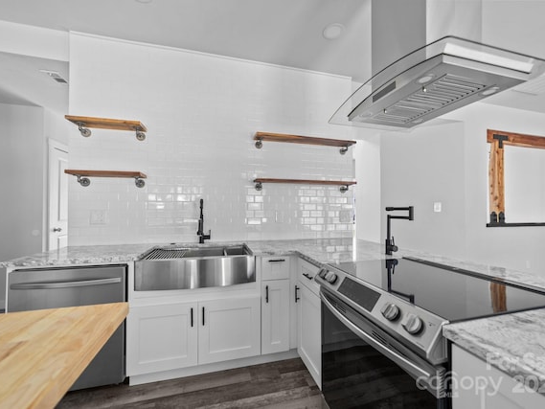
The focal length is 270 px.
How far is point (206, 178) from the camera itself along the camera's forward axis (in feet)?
8.54

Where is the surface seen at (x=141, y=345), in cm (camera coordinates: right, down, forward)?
(-88, 95, 181)

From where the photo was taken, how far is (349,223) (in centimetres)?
293

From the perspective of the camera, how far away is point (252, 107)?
109 inches

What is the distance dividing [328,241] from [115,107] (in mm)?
2339

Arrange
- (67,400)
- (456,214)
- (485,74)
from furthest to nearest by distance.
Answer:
(456,214)
(67,400)
(485,74)

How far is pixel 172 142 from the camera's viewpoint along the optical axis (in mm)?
2544

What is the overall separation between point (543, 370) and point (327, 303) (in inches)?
37.6

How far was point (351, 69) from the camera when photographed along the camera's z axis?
2.84 metres

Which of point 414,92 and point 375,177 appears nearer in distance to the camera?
point 414,92

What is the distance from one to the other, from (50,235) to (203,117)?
2.81 m

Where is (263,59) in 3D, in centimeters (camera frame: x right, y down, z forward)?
(-8, -148, 271)

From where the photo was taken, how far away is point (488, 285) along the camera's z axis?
1087 millimetres

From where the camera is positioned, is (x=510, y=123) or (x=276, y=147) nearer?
(x=276, y=147)

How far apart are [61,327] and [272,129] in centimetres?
245

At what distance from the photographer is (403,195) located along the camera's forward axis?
13.1ft

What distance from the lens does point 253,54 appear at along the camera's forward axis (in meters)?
2.61

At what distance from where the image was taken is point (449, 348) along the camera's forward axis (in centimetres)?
74

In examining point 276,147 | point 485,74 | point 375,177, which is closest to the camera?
point 485,74

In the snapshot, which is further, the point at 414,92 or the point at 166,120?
the point at 166,120

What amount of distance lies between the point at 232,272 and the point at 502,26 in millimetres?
2960

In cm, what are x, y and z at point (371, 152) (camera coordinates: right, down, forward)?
(174, -91, 463)

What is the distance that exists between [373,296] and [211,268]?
116cm
